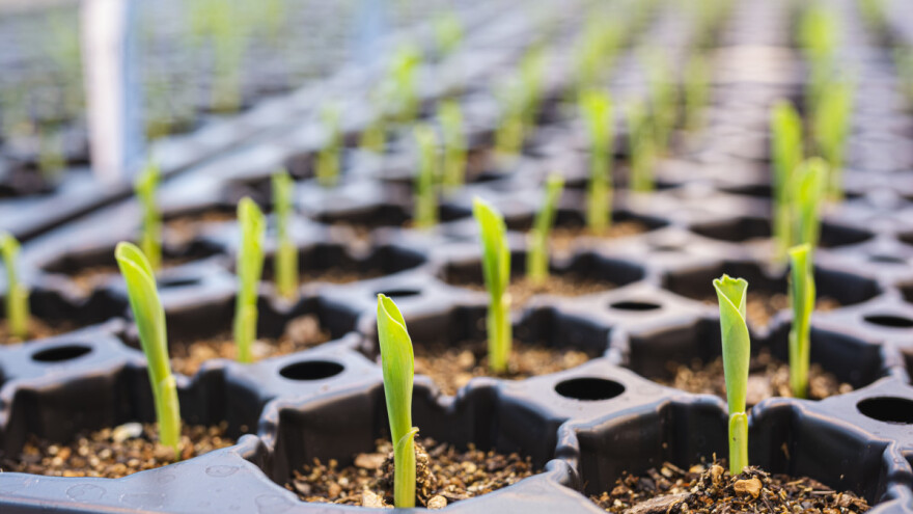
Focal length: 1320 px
Q1. please estimate depth for the tray drainage hole located at (589, 388)
A) 9.4 inches B) 4.6 inches C) 1.1 inches D) 2.2 inches
A1. A)

Q2. How far does the young sprout located at (151, 337) lie from the point of view of this shot?
A) 8.7 inches B) 5.8 inches C) 13.1 inches
A2. A)

Q3. Identify the larger of the young sprout located at (151, 337) and the tray drainage hole located at (589, 388).
A) the young sprout B) the tray drainage hole
A3. A)

